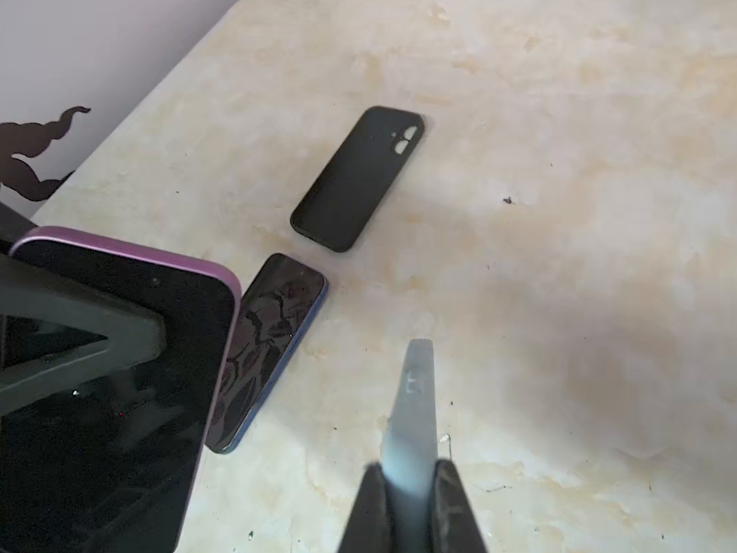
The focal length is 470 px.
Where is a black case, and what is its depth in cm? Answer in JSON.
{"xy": [343, 198], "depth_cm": 43.8}
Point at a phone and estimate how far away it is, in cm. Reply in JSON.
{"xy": [101, 448], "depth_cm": 18.1}
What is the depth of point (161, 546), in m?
0.203
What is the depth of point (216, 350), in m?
0.173
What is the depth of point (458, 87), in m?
0.478
